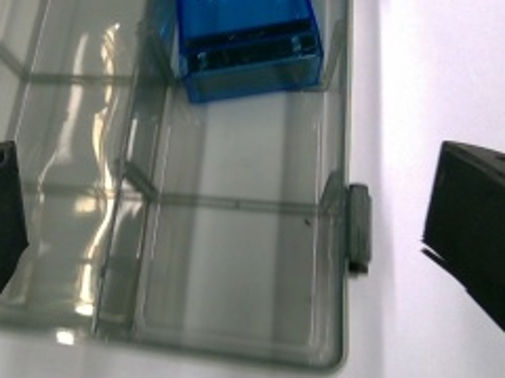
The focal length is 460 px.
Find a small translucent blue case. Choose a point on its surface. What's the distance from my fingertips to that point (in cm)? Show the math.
Where the fingertips would meet: at (234, 169), depth ~ 11.2 cm
Small translucent blue case: at (249, 13), depth ~ 16.5 cm
Forward = object depth - fingertip depth = 16.5 - 11.2 = 5.3 cm
Right of the fingertips ~ 1.0 cm
Down from the fingertips ~ -5.6 cm
Total distance = sqrt(forward**2 + right**2 + down**2) = sqrt(5.3**2 + 1.0**2 + (-5.6)**2) = 7.8 cm
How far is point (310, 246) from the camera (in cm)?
16.0
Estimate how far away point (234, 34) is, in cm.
16.3
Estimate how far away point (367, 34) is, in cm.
18.1
